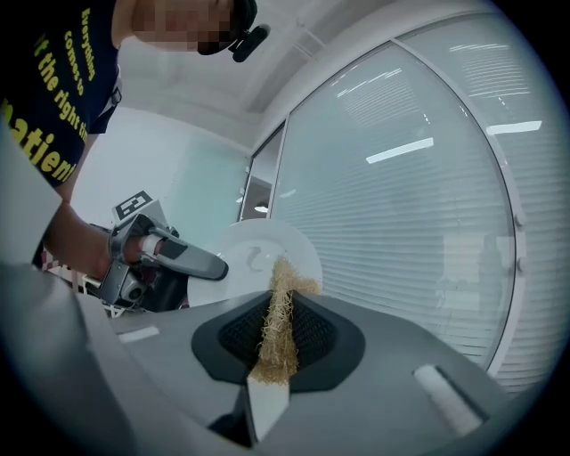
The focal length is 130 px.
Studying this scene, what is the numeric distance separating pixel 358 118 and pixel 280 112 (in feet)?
4.010

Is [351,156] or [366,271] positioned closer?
[366,271]

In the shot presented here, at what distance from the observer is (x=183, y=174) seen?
1.289 m

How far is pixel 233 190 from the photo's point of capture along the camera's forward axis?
1644 millimetres

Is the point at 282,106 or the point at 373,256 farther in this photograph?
the point at 282,106

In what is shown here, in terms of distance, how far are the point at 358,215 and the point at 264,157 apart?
1536mm

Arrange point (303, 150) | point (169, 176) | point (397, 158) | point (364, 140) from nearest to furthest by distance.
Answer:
point (397, 158) → point (364, 140) → point (303, 150) → point (169, 176)

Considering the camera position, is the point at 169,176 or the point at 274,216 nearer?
the point at 274,216

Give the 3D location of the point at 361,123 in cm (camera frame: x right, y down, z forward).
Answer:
(33.4, -45.0, 45.8)

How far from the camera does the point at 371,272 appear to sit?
1.154 ft

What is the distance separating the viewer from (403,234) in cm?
30.1

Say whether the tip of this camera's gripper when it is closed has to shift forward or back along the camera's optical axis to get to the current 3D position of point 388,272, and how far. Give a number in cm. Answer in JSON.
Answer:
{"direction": "forward", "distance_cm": 20.5}

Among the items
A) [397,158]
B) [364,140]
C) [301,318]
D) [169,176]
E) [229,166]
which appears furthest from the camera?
[229,166]

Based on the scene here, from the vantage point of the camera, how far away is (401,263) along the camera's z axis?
0.290 metres

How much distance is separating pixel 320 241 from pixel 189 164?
5.598 feet

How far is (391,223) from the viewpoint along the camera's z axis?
1.092 ft

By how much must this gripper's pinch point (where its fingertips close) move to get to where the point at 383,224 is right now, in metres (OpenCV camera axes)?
(0.304, -0.056, 0.246)

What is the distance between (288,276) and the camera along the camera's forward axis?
0.107 meters

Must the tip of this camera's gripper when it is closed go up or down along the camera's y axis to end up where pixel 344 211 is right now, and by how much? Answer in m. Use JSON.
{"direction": "up", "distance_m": 0.106}

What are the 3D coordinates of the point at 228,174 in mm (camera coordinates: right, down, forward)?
(-733, -670, 1604)

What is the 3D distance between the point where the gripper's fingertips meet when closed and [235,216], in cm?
167.6

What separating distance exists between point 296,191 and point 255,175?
1.224 m

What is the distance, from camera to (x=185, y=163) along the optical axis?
129.8 centimetres

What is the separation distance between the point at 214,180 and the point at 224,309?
176.5cm

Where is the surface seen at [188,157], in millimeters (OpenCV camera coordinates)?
(-1168, -830, 1314)

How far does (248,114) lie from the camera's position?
6.192 feet

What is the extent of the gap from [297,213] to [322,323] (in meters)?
0.645
